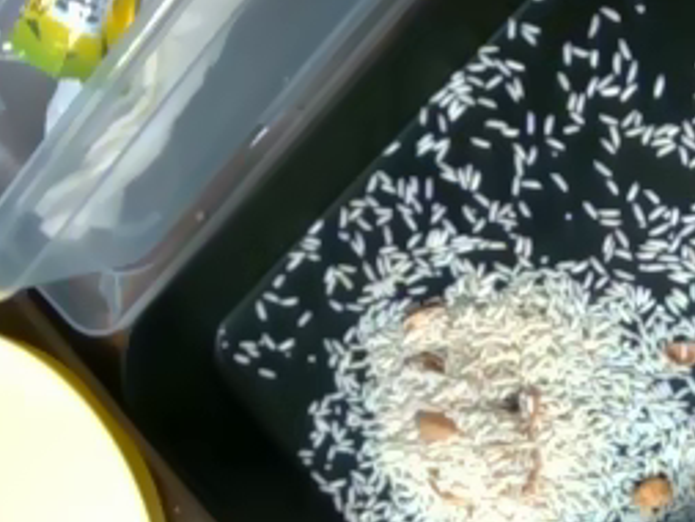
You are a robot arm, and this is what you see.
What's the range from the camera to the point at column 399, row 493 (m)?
0.315 m.
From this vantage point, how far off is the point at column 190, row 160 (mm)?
324 mm.
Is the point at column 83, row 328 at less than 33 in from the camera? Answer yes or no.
Yes.
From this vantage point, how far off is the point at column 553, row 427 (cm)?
28.7 cm.
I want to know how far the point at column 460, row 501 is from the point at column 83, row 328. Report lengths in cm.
15.8 cm.
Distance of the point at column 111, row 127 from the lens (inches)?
10.4 in.
